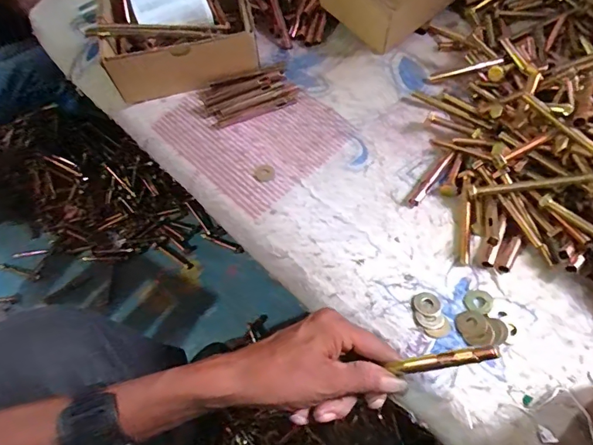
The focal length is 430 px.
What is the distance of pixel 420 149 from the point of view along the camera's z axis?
0.493 m

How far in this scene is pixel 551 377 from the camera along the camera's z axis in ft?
1.166

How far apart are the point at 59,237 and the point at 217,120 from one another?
2.300 feet

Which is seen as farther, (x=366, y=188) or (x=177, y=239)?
(x=177, y=239)

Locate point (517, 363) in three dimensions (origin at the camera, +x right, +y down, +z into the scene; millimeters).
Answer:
(187, 120, 362)

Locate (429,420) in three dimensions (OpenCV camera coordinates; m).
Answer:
(0.110, 0.163, 0.351)

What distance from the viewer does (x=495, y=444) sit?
12.81 inches

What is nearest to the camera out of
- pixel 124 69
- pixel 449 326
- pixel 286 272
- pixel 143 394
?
pixel 143 394

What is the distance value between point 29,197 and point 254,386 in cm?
96.5

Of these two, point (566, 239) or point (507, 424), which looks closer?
point (507, 424)

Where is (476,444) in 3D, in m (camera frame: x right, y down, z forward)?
(0.140, 0.172, 0.331)

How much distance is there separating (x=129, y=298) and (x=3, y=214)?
0.398 meters

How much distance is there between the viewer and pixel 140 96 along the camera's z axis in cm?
54.7

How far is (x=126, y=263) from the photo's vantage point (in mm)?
981

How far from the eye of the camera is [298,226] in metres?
0.447

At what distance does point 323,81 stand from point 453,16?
0.723 ft

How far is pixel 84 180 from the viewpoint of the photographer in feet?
3.228

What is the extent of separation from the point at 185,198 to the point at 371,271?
0.737 meters

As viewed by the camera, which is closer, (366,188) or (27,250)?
(366,188)

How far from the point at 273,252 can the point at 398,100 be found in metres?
0.252

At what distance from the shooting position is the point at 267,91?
53.2 centimetres

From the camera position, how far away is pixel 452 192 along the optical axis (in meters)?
0.458

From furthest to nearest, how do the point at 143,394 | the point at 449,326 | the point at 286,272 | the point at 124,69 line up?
1. the point at 124,69
2. the point at 286,272
3. the point at 449,326
4. the point at 143,394
